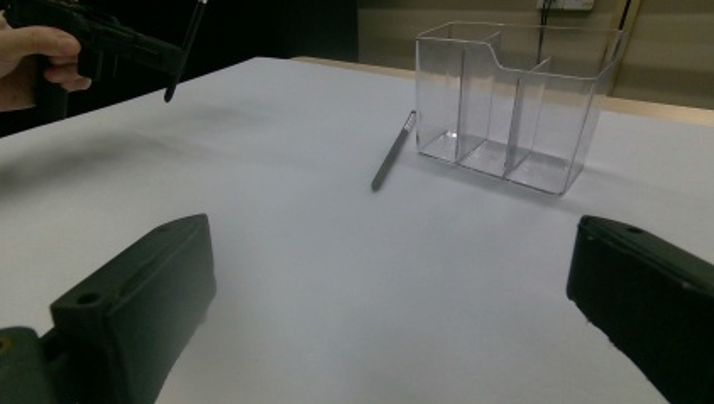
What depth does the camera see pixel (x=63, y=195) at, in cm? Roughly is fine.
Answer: 33 centimeters
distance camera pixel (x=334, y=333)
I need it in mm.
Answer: 190 millimeters
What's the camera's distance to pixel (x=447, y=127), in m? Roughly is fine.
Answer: 0.30 meters
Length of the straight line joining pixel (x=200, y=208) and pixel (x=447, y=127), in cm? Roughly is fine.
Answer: 21 centimeters
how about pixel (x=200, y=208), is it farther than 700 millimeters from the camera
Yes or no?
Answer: no
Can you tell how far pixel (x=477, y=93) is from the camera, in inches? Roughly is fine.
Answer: 10 inches
